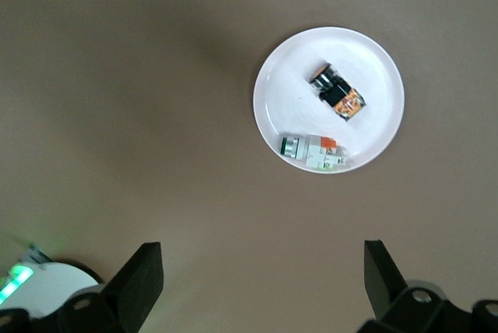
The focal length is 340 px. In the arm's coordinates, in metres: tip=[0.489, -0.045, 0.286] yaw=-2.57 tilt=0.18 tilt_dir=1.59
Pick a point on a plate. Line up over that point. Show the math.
Plate: at (288, 107)
Going straight down, the gripper lands at: (296, 108)
Gap right in the picture ≈ -0.011 m
Gap up in the picture ≈ 0.002 m
Picture right, in the arm's axes = (cos(yaw), sin(yaw)) = (cos(-2.57), sin(-2.57)) = (-0.841, -0.541)
Picture up, in the arm's axes = (-sin(yaw), cos(yaw)) = (0.541, -0.841)
Move = gap right × picture right + gap up × picture up = -0.011 × (-0.841, -0.541) + 0.002 × (0.541, -0.841) = (0.010, 0.004) m
Goal = tip + move = (0.489, -0.045) + (0.010, 0.004) = (0.499, -0.041) m
Length of the move = √(0.010² + 0.004²) = 0.011 m
Lined up to begin with (within 0.02 m)? 0.011 < 0.02, so yes
